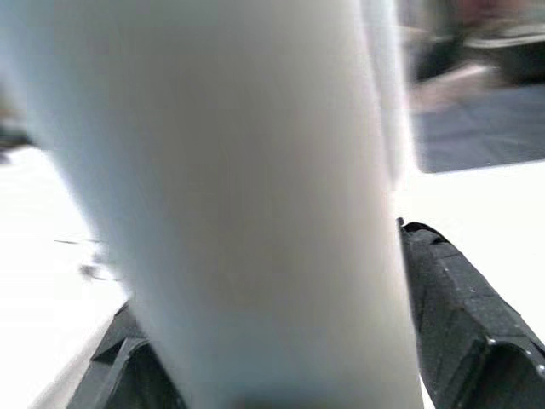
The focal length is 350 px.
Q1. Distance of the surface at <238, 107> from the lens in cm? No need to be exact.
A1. About 6 cm.

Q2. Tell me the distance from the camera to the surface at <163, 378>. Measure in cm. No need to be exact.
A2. About 6 cm.

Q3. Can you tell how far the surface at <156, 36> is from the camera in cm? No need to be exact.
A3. About 6 cm.

